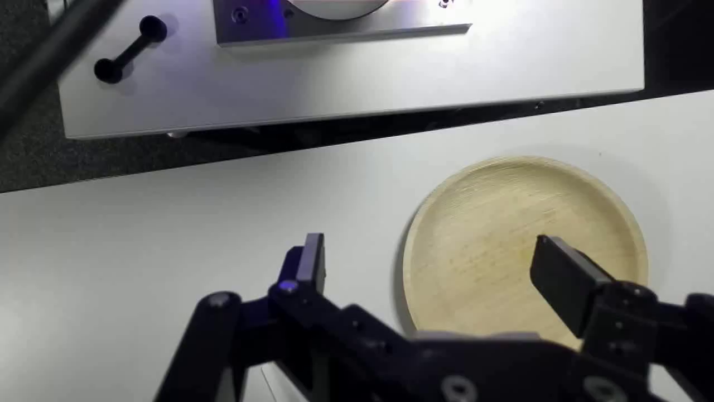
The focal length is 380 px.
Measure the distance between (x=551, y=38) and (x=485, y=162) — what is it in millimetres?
145

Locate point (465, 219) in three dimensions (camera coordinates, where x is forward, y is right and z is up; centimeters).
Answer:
(41.4, 12.4, -2.1)

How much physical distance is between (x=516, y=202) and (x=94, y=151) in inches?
50.16

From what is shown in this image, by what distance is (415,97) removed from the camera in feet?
1.322

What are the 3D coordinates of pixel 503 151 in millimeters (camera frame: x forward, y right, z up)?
(411, 164, 53)

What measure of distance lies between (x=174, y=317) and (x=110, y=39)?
30.9 centimetres

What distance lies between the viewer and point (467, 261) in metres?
0.418

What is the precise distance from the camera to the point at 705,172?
40.8 centimetres

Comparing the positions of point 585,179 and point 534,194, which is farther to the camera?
point 534,194

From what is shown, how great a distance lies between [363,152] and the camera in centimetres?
41.5

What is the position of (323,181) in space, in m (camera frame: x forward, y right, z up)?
(0.418, -0.031, 0.021)

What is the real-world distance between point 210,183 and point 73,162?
1072mm

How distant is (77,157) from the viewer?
1.205 m

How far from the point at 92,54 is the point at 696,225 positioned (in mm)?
671

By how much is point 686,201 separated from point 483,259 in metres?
0.225

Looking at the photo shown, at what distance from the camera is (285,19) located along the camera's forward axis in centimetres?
37.7

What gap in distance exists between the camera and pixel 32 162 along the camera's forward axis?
121.2 centimetres

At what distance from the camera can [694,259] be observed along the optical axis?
1.362 ft

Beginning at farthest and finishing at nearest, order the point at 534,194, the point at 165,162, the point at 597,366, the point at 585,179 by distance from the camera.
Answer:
the point at 165,162 → the point at 534,194 → the point at 585,179 → the point at 597,366

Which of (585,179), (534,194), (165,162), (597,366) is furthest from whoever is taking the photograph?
(165,162)

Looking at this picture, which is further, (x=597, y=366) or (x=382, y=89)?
(x=382, y=89)

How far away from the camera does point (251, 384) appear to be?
17.21 inches
